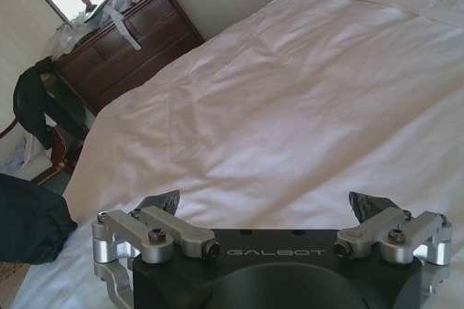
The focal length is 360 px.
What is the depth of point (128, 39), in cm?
288.4
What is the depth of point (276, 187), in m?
0.567
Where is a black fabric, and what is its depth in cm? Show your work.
Location: (14, 220)
Endpoints: (11, 262), (19, 179)
Size in pixels = sqrt((19 - 11)^2 + (262 - 179)^2) = 83 px
Physical size ≈ 17.9 cm
Depth = focal length * physical size / size in pixels = 360 * 17.9 / 83 = 77.6 cm
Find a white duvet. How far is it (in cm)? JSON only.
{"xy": [329, 95], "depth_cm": 66.7}
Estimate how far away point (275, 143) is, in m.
0.651
